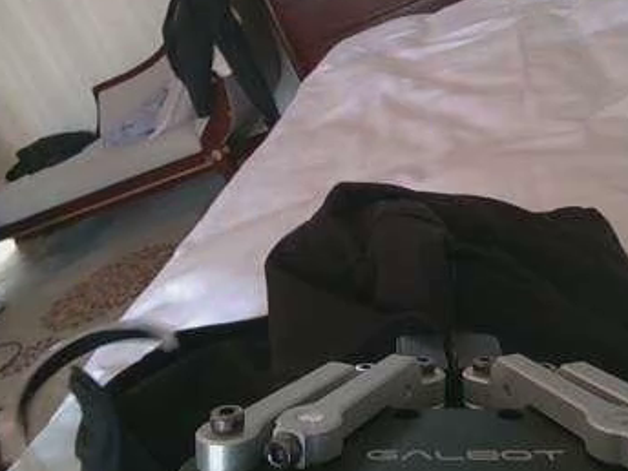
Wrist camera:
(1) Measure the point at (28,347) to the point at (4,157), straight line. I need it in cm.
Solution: 189.5 centimeters.
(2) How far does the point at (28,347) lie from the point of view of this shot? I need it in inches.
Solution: 107.4 inches.
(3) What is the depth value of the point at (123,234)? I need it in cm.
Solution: 351.8 centimeters.
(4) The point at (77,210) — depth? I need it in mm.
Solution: 3390 millimeters.
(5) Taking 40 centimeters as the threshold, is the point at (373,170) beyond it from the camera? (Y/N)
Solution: Y.
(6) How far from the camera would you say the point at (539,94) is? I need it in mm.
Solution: 701 millimeters.
